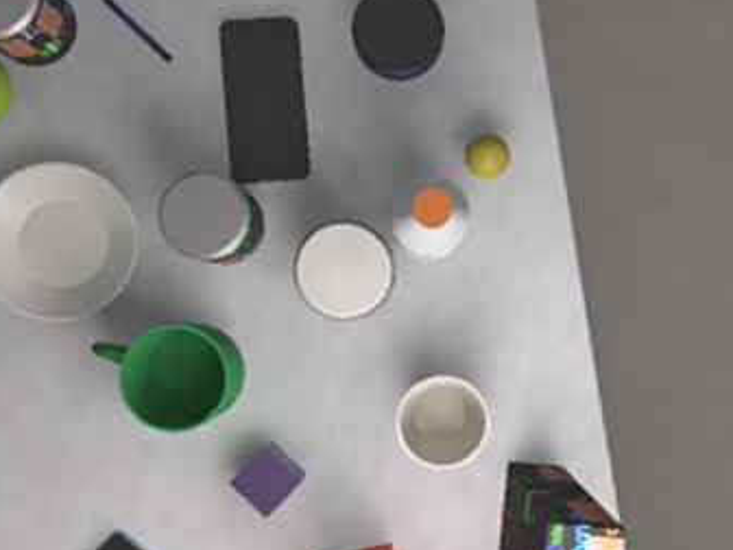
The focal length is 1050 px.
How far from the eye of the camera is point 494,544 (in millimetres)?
982

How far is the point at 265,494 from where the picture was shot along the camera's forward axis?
37.25 inches

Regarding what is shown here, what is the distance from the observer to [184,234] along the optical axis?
89.0 cm

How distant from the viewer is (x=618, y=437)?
6.045 ft

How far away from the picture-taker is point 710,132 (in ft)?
6.077

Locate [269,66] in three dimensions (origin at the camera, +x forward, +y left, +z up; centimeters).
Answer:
(99.5, 8.8, 19.2)

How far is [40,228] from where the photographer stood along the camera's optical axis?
1002 millimetres

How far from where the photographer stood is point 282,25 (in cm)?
99.5

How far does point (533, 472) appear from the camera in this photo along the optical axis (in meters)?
0.923

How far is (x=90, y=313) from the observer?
97.9 centimetres
